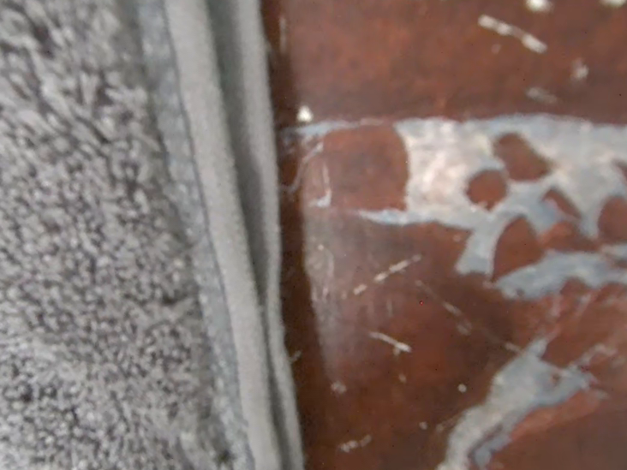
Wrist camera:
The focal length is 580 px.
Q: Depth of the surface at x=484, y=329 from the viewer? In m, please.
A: About 0.08 meters
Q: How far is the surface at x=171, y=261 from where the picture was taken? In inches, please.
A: About 3 inches
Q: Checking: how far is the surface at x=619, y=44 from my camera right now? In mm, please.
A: About 67 millimeters
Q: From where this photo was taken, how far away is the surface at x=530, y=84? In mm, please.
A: About 71 millimeters
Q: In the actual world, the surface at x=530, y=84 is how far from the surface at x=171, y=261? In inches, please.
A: About 2 inches
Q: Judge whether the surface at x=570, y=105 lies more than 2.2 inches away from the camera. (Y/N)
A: Y
